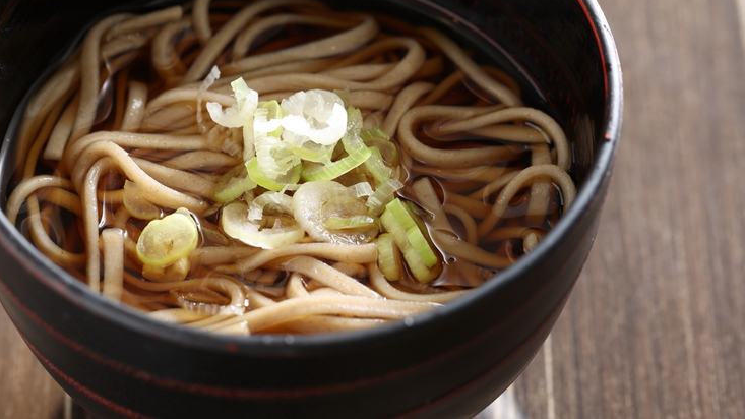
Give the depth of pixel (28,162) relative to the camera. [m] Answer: About 0.286 meters.
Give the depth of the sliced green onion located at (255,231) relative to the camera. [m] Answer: About 0.273 meters.
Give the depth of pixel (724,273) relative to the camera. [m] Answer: About 0.350 meters.
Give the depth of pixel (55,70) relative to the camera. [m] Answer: About 0.301 meters.
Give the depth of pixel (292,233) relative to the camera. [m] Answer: About 0.272 meters.
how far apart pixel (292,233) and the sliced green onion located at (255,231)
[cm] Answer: I'd say 0.7 centimeters.
